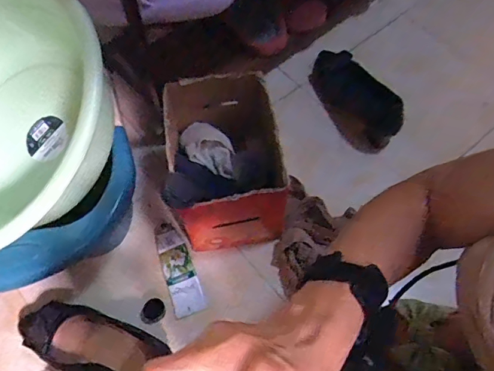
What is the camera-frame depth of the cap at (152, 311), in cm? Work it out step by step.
Edge pixels: (152, 298), (152, 324)
Real span across the line of sight ≈ 3.8 cm
Apparent span = 324 − 298 = 26 px
Focal length ≈ 440 px
Depth = focal length × real span / apparent span = 440 × 3.8 / 26 = 64.3 cm
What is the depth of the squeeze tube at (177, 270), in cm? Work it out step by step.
Edge pixels: (163, 222), (192, 314)
Real span across the line of sight ≈ 14.7 cm
Apparent span = √((192 − 163)² + (314 − 222)²) = 96 px
Depth = focal length × real span / apparent span = 440 × 14.7 / 96 = 67.4 cm
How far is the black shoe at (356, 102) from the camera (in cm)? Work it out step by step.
Edge pixels: (314, 61), (396, 134)
Real span across the line of sight ≈ 20.1 cm
Apparent span = √((396 − 314)² + (134 − 61)²) = 110 px
Depth = focal length × real span / apparent span = 440 × 20.1 / 110 = 80.4 cm
